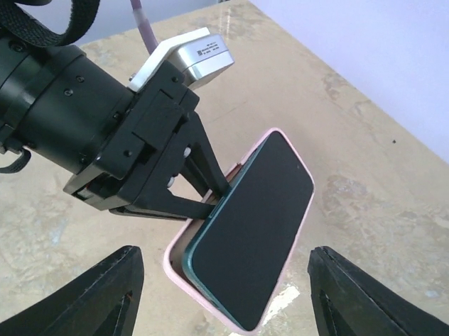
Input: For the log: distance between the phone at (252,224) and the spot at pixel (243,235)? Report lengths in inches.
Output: They're about 0.5 in apart.
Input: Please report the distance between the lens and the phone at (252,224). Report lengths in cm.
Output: 18.6 cm from the camera.
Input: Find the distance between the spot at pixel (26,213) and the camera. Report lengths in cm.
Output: 33.2 cm, roughly.
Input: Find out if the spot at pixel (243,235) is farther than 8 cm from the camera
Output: yes
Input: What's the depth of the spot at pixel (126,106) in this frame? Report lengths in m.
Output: It's roughly 0.143 m from the lens.
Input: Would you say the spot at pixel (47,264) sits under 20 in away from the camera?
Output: yes
